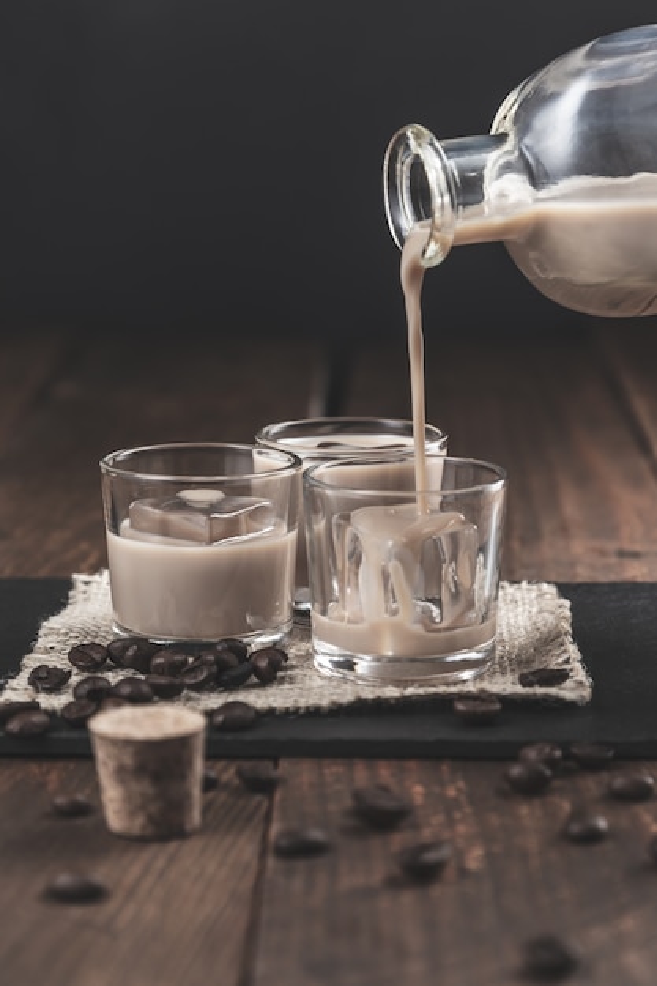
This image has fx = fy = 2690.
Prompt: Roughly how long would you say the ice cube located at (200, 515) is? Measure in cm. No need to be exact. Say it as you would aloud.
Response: Four centimetres

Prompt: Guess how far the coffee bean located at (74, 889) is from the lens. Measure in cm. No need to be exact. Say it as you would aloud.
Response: Fifty-nine centimetres

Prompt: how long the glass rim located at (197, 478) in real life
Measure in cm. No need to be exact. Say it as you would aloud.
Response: Six centimetres

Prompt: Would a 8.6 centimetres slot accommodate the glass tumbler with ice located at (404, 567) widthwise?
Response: Yes

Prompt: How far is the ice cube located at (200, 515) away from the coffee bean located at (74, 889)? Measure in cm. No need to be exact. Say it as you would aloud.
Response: Eighteen centimetres

